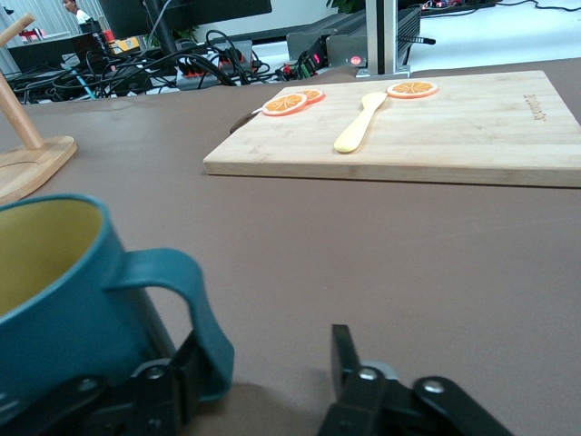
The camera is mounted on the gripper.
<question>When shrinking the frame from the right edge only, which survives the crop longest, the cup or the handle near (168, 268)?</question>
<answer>the cup</answer>
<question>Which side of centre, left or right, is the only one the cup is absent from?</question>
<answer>right</answer>
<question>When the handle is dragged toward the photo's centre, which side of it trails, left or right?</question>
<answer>left</answer>
